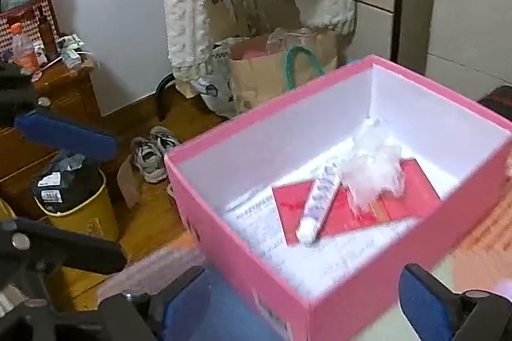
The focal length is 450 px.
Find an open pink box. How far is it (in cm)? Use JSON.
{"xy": [250, 254], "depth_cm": 31.0}
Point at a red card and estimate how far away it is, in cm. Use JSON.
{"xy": [392, 201], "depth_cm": 48.4}
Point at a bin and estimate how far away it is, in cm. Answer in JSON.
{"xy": [77, 201], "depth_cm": 111.4}
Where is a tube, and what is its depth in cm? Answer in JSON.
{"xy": [321, 201], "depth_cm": 47.4}
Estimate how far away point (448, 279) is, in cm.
41.6
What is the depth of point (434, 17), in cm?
104.8
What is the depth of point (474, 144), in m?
0.462
